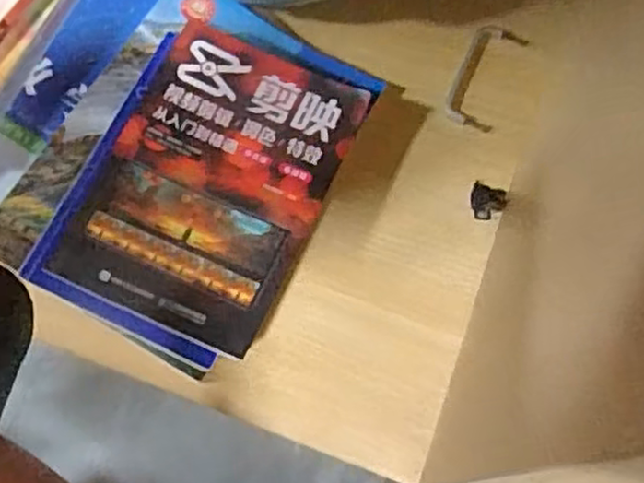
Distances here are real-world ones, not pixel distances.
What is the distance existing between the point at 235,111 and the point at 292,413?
246 millimetres

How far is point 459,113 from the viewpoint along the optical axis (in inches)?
24.49

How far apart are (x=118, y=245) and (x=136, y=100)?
129mm

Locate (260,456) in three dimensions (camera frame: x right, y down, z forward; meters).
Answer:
(-0.109, 0.381, 1.256)

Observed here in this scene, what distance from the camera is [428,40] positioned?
640mm

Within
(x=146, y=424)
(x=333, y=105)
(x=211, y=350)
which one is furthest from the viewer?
(x=146, y=424)

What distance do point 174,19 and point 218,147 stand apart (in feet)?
0.47

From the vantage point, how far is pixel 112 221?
0.54 meters

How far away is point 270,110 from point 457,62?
177mm

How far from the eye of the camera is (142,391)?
1.29 metres

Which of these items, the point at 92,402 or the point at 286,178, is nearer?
the point at 286,178

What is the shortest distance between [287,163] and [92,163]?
0.16m

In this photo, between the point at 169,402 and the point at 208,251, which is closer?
the point at 208,251

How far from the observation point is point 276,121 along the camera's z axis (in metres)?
0.57

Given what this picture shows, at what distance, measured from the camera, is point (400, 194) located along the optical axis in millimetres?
604

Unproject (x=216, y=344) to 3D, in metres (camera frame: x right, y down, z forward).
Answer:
(-0.078, 0.075, 0.520)

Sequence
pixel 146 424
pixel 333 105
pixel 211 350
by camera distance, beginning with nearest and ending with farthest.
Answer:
pixel 211 350 < pixel 333 105 < pixel 146 424

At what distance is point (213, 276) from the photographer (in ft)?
1.75

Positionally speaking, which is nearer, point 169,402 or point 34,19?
point 34,19

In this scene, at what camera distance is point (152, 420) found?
1273 mm

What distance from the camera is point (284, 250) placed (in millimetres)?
539

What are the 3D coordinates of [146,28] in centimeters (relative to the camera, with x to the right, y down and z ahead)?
(-15.3, -18.6, 61.5)

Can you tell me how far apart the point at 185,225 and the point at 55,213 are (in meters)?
0.11
